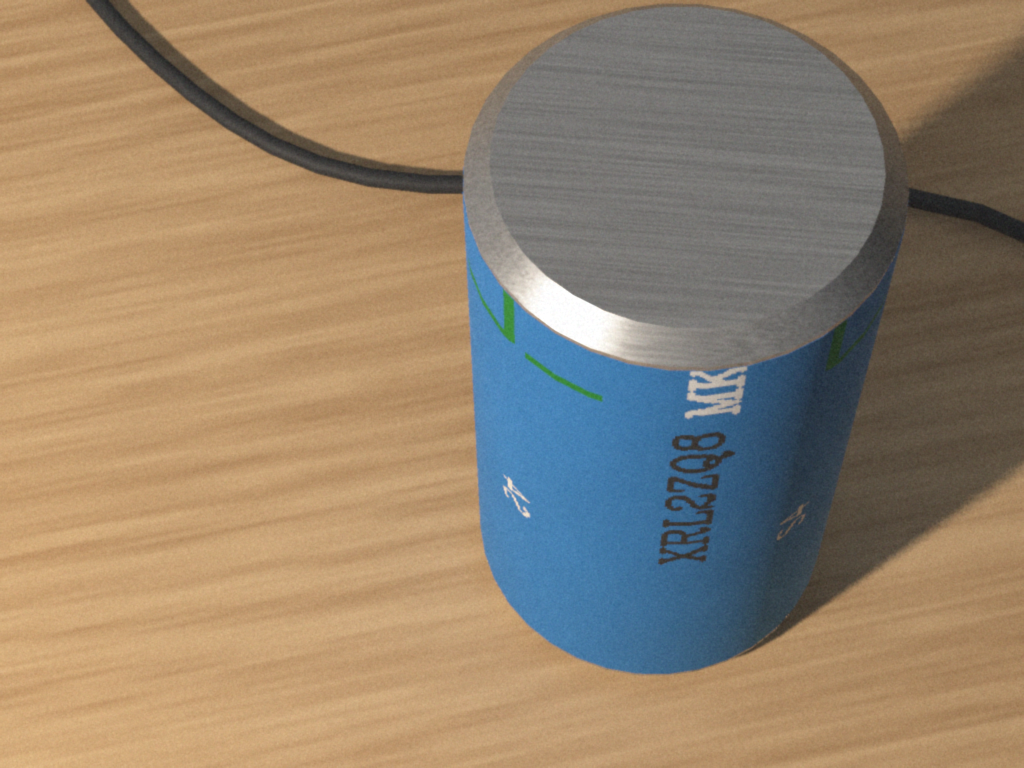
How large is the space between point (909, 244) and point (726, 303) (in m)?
0.161

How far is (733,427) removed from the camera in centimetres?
31.5

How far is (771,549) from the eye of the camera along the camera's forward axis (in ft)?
1.186

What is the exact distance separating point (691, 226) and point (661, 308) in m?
0.015

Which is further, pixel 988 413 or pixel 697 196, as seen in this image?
pixel 988 413

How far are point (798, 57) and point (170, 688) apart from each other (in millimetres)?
172

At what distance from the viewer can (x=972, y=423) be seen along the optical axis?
1.404 feet

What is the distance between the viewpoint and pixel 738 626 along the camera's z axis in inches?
15.16

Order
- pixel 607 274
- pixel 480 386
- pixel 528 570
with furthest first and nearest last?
1. pixel 528 570
2. pixel 480 386
3. pixel 607 274

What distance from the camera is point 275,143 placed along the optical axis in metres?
0.459

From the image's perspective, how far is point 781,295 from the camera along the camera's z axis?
0.299 meters

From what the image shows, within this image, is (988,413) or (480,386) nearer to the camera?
(480,386)

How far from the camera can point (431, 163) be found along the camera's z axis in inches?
18.16

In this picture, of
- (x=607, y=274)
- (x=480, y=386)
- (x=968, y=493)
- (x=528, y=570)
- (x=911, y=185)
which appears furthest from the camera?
(x=911, y=185)

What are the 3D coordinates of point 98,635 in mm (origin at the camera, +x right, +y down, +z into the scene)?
(-79, 48, 407)

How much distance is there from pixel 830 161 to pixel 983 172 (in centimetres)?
15.8

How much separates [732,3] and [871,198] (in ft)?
0.608

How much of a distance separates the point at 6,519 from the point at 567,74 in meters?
0.165

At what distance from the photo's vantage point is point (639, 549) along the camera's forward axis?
35.0cm

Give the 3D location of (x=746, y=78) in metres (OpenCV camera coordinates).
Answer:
(0.035, -0.046, 0.319)

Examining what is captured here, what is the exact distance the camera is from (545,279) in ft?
0.989

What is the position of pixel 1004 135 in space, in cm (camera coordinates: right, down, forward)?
(10.8, -5.4, 46.3)
